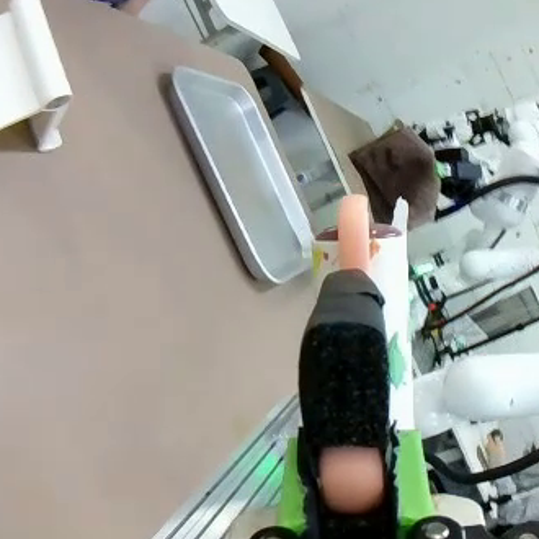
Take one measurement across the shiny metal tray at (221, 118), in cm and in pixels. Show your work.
Real span: about 37.2 cm
Opposite edges: (201, 72), (290, 279)
Apparent span = sqrt((290 - 201)^2 + (279 - 72)^2) = 225 px
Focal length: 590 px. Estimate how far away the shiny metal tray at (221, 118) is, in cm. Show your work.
Depth = focal length * real span / apparent span = 590 * 37.2 / 225 = 97.5 cm
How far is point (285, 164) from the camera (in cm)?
111.1
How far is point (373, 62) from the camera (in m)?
3.846
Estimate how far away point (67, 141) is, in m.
0.532
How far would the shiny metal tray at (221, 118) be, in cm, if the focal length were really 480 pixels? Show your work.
Depth = focal length * real span / apparent span = 480 * 37.2 / 225 = 79.4 cm
